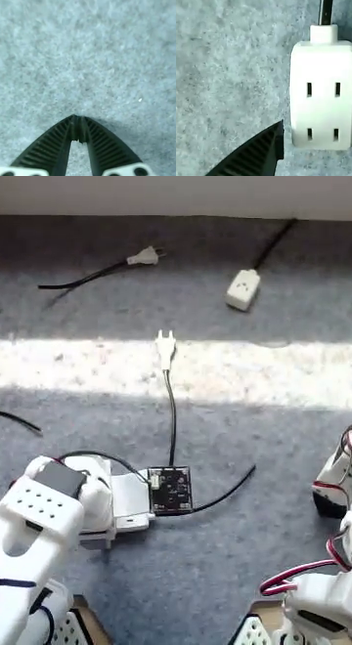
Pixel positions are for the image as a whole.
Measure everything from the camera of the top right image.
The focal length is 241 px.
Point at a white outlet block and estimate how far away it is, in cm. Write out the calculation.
Pixel: (324, 95)
Edges: (323, 25), (323, 149)
Size in the image = 149 - 25 = 124 px
True size ≈ 5.6 cm
Depth = focal length * true size / size in the image = 241 * 5.6 / 124 = 10.9 cm
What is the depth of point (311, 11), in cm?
11.2
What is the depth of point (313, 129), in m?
0.111
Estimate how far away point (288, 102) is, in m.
0.131
